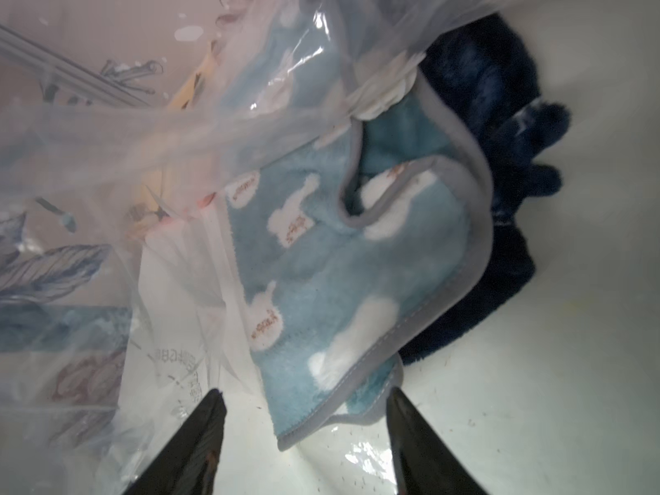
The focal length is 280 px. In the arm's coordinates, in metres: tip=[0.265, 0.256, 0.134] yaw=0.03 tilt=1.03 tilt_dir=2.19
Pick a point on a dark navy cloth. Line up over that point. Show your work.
Dark navy cloth: at (481, 128)
Going straight down, the gripper lands at: (429, 377)
Error right in the picture ≈ 0.060 m
Error up in the picture ≈ 0.127 m
Picture right, in the arm's axes = (cos(yaw), sin(yaw)) = (cos(0.03), sin(0.03)) = (1.000, 0.030)
Picture up, in the arm's axes = (-sin(yaw), cos(yaw)) = (-0.030, 1.000)
Move = error right · picture right + error up · picture up = 0.060 · (1.000, 0.030) + 0.127 · (-0.030, 1.000) = (0.056, 0.129) m
Goal = tip + move = (0.265, 0.256) + (0.056, 0.129) = (0.321, 0.385) m
Distance to move = √(0.056² + 0.129²) = 0.141 m
Already lined up (within 0.02 m)? 0.141 ≥ 0.02, so no
